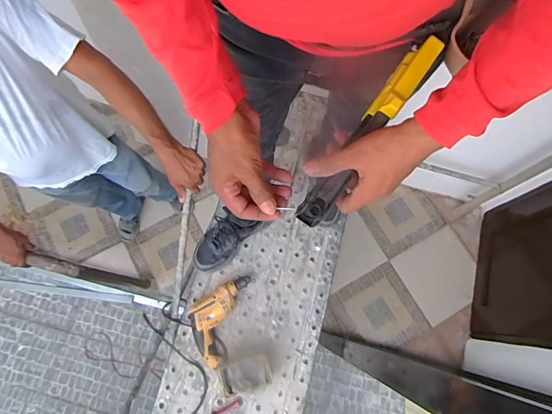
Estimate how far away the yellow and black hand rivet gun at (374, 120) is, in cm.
43.1
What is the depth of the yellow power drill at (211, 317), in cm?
109.5
